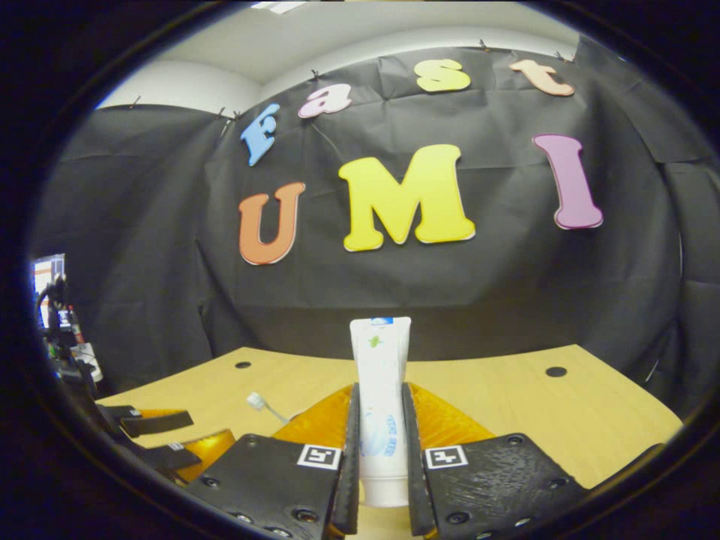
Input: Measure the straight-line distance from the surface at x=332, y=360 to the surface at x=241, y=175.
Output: 95.8 cm.
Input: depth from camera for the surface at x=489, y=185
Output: 52.7 cm.
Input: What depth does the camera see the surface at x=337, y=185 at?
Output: 71.6 cm.
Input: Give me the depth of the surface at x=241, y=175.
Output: 93.3 cm.
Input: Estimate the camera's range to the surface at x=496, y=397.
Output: 35.4 cm.
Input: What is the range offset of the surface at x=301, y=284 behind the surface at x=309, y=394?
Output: 23.4 cm.
